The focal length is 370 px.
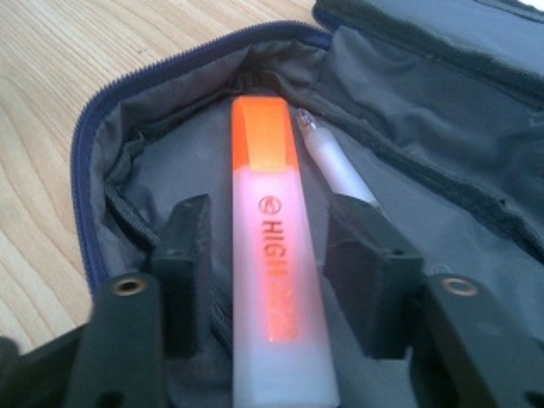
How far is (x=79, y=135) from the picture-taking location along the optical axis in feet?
0.364

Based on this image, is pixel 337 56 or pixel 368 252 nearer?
pixel 368 252

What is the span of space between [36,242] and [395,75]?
161mm

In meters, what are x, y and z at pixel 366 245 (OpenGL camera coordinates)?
(0.019, -0.009, -0.079)

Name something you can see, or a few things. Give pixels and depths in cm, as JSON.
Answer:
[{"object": "orange highlighter", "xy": [274, 255], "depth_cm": 9.5}, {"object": "white pen", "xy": [334, 162], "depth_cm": 14.2}, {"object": "case", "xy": [476, 128], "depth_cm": 14.2}]

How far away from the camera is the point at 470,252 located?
0.131 meters

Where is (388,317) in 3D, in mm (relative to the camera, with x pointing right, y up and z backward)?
(23, -23, -77)

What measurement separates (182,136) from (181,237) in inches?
3.28

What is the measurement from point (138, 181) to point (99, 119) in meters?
0.028

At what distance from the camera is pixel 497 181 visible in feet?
0.462

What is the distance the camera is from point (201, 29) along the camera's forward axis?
0.214 meters

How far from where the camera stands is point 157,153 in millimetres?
146

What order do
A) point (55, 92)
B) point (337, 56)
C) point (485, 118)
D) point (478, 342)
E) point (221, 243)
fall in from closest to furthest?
1. point (478, 342)
2. point (221, 243)
3. point (485, 118)
4. point (337, 56)
5. point (55, 92)

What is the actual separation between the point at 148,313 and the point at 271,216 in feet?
0.156

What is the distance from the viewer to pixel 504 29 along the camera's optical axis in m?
0.165

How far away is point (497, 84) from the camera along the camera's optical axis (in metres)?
0.134

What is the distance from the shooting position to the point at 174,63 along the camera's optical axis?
0.429 ft

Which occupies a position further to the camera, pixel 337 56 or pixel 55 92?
pixel 55 92
